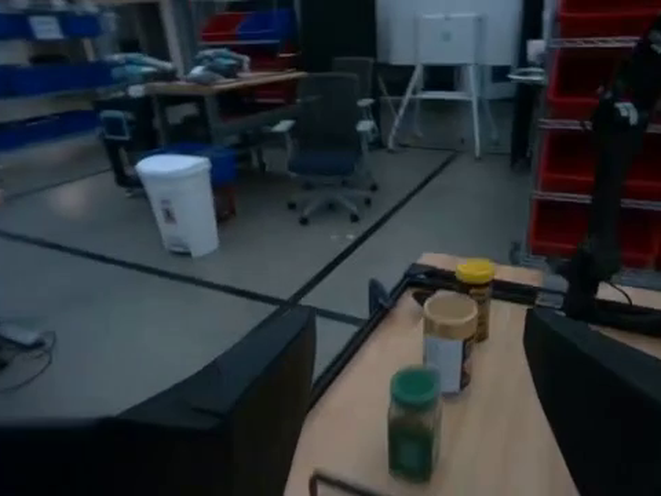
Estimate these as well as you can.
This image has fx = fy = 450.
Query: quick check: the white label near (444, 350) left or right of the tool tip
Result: right
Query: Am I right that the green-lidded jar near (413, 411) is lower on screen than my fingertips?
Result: yes
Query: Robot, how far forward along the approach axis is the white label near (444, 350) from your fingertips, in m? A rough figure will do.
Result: 0.32 meters
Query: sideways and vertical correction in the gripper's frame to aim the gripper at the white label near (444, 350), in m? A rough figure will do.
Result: 0.06 meters to the right, 0.21 meters down
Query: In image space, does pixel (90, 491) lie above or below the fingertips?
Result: below
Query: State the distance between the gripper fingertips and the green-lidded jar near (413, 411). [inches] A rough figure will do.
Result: 12 inches
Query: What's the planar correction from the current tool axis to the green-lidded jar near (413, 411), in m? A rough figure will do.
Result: 0.02 meters to the right, 0.20 meters down
